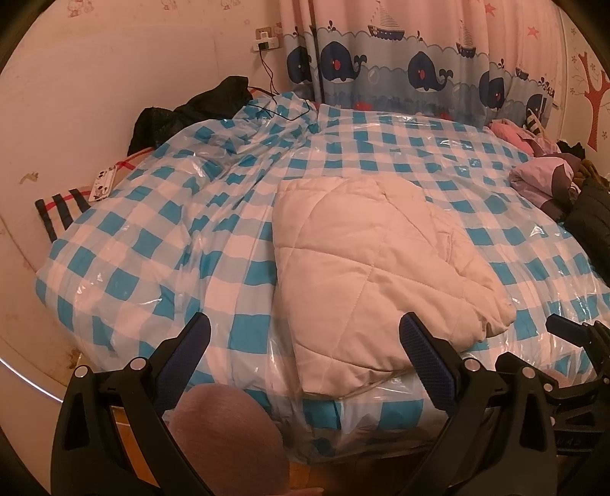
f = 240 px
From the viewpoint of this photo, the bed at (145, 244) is 15.5 in away.
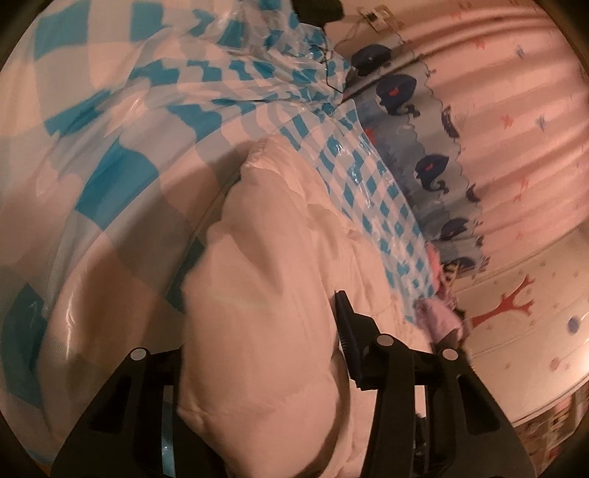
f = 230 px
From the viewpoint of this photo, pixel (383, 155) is 39.8 in away.
